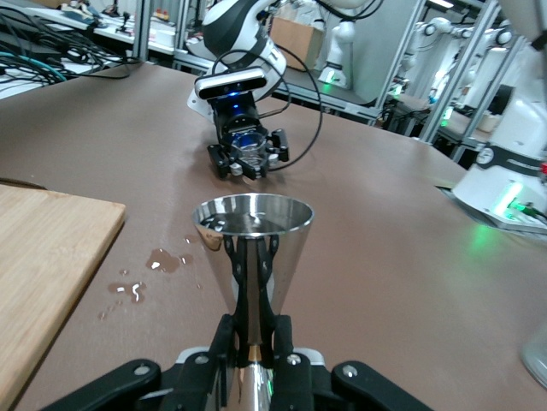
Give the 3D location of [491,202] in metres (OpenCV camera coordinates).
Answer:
(0.486, -0.015, 0.740)

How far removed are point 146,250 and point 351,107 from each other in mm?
1885

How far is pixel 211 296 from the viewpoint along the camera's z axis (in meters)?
0.312

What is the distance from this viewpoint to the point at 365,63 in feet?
7.754

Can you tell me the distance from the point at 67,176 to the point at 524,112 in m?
0.841

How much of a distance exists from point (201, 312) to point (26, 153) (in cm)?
35.1

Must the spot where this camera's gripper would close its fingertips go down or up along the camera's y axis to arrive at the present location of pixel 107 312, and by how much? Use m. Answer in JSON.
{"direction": "down", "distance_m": 0.021}

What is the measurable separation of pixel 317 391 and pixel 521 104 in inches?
32.26

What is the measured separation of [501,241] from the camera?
0.649 m

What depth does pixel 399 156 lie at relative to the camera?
1.056m

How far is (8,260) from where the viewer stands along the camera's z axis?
260 millimetres

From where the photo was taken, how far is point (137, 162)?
51.3 cm

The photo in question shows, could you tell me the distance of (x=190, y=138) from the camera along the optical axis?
0.672 m

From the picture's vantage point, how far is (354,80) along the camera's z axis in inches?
99.18

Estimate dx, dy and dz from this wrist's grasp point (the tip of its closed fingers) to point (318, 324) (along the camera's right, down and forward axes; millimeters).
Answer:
(51, 49, 155)

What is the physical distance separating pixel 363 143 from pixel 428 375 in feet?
2.863

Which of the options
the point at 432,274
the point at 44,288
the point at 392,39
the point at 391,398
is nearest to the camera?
the point at 391,398

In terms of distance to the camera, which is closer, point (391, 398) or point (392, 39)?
point (391, 398)

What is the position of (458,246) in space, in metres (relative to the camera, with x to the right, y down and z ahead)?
(0.316, 0.064, 0.570)

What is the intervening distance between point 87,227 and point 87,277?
0.061m

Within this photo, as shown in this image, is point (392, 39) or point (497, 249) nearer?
point (497, 249)

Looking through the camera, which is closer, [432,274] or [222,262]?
[222,262]

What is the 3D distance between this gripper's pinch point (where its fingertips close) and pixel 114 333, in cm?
14.8

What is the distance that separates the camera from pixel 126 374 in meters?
0.107

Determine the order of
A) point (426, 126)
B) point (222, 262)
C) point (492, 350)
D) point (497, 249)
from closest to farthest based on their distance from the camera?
point (222, 262)
point (492, 350)
point (497, 249)
point (426, 126)

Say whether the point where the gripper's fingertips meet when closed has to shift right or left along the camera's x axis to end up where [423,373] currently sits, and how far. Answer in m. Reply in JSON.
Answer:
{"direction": "right", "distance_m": 0.145}

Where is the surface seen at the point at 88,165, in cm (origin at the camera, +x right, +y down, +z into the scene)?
(-26.4, -6.1, 46.3)
